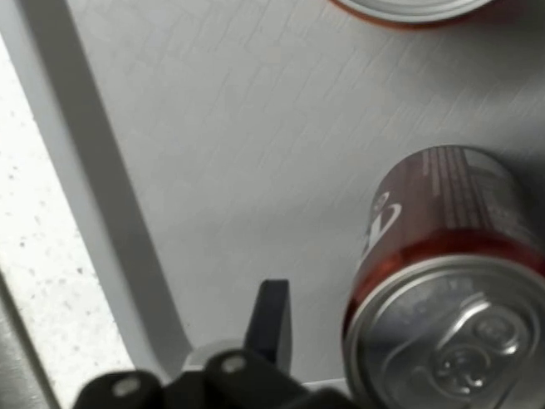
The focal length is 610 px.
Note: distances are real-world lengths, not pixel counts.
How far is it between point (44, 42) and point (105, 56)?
20 millimetres

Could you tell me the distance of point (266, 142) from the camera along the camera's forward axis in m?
0.233

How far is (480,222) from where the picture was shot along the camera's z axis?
13.5 cm

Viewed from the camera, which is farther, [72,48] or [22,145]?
[22,145]

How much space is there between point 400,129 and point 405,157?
1.1 centimetres

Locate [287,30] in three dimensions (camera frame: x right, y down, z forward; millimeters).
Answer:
(6, -61, 218)

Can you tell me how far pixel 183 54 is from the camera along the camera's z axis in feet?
0.754

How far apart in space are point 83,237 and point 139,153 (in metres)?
0.040

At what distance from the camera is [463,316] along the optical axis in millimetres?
126

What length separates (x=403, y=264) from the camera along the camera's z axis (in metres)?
0.129

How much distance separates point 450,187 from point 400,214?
17 mm

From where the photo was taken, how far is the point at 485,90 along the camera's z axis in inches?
8.19

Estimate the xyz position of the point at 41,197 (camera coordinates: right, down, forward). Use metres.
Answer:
(-0.096, -0.003, 0.266)

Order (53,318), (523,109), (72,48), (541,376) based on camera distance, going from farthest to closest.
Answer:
(53,318)
(72,48)
(523,109)
(541,376)

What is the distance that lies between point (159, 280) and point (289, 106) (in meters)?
0.093

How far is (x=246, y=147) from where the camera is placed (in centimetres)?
23.5

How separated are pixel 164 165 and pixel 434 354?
0.480 ft

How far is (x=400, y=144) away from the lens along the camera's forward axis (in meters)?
0.221

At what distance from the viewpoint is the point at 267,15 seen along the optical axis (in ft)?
0.716

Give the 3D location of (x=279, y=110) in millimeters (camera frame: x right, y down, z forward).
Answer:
(3, -35, 228)

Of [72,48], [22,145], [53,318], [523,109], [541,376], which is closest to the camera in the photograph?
[541,376]

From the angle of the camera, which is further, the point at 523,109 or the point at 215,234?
the point at 215,234
